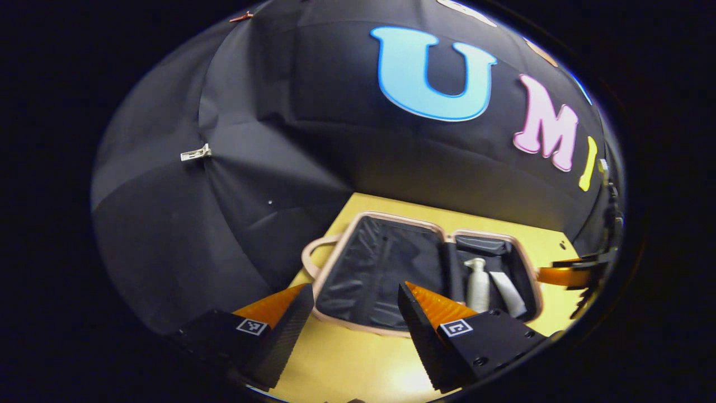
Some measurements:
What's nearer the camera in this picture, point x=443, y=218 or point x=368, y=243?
That would be point x=368, y=243.

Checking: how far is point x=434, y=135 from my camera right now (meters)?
It's about 0.405 m away.

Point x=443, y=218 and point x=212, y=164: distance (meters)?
About 0.755 m, straight-line.

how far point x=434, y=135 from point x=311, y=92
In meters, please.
The distance is about 0.341 m.

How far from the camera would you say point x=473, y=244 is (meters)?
The depth is 0.408 m.

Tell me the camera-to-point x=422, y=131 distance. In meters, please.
Depth: 0.404 m.

